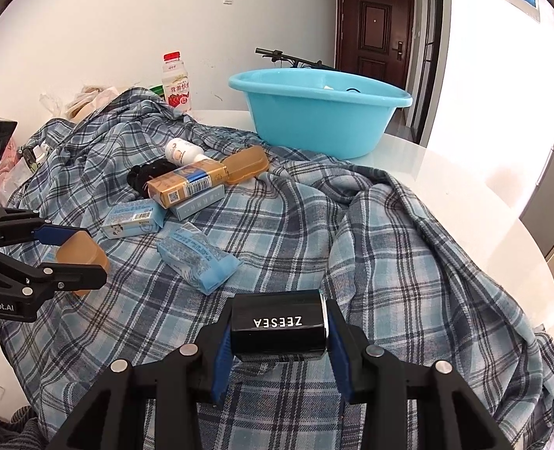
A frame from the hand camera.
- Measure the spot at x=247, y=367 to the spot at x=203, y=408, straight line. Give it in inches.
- 2 in.
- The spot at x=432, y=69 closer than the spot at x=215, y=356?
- No.
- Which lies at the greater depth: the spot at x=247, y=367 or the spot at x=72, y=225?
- The spot at x=72, y=225.
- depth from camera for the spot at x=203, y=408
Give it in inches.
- 5 in.
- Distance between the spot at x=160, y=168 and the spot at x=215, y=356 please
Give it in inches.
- 11 in.
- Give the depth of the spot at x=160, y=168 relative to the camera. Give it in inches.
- 11 in.
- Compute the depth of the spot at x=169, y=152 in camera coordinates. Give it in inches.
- 13 in.
